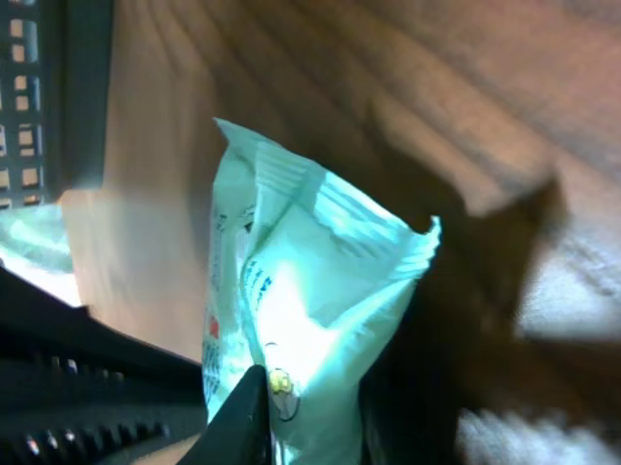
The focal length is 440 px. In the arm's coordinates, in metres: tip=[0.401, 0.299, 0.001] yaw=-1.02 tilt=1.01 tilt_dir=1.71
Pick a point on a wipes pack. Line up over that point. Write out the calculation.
Wipes pack: at (318, 259)
Where the gripper would land: (352, 384)
Error right in the image ≈ 0.008 m, after correcting for the viewing angle (in raw pixels, the point is left of the landing spot)
Error up in the image ≈ 0.032 m
Image right, in the arm's axes = (cos(yaw), sin(yaw)) = (cos(-1.02), sin(-1.02)) = (0.523, -0.852)
Image up, in the arm's axes = (-sin(yaw), cos(yaw)) = (0.852, 0.523)
Move = error right × image right + error up × image up = 0.008 × (0.523, -0.852) + 0.032 × (0.852, 0.523) = (0.031, 0.010) m
Target = tip + move = (0.401, 0.299) + (0.031, 0.010) = (0.432, 0.309) m
Distance to move = √(0.031² + 0.010²) = 0.033 m
Lined up before the move (within 0.02 m)? 0.033 ≥ 0.02, so no
